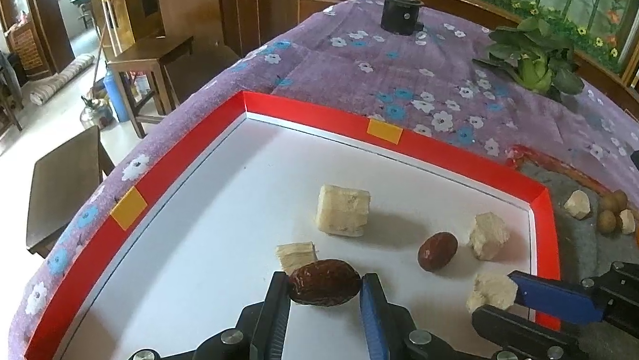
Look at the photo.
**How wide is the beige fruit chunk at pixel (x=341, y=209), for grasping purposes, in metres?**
approx. 0.026m

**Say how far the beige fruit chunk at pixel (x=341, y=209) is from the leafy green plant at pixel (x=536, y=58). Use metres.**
approx. 0.393m

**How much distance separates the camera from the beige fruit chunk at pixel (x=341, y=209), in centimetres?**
approx. 15.4cm

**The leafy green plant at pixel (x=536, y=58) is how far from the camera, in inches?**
approx. 11.7in

